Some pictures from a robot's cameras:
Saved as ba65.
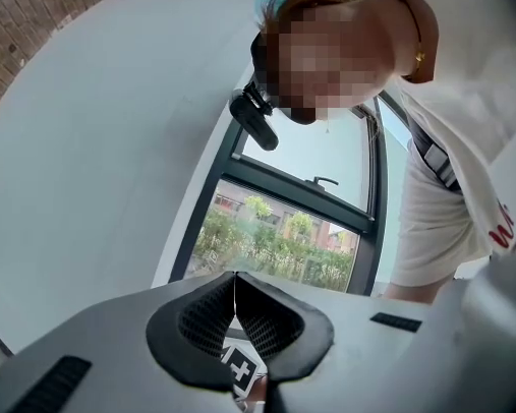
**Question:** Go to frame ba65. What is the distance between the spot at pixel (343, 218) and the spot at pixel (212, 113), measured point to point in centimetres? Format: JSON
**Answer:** {"answer_cm": 75.6}

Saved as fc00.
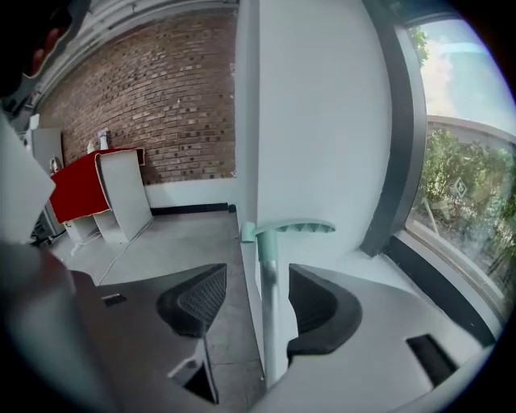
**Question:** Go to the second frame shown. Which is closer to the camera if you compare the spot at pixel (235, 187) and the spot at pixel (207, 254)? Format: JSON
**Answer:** {"answer": "spot at pixel (207, 254)"}

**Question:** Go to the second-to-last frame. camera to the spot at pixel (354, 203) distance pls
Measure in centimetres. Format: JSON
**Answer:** {"answer_cm": 82.6}

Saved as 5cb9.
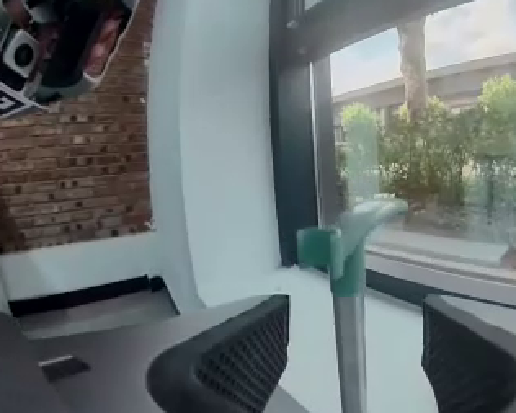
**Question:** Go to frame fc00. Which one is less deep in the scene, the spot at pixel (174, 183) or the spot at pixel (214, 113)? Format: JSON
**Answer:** {"answer": "spot at pixel (214, 113)"}

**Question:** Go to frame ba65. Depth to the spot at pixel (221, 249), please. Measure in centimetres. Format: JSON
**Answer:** {"answer_cm": 63.2}

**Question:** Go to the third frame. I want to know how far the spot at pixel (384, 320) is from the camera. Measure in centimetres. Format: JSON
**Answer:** {"answer_cm": 41.6}

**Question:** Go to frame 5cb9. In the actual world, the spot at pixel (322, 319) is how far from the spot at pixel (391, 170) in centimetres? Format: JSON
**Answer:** {"answer_cm": 37.0}

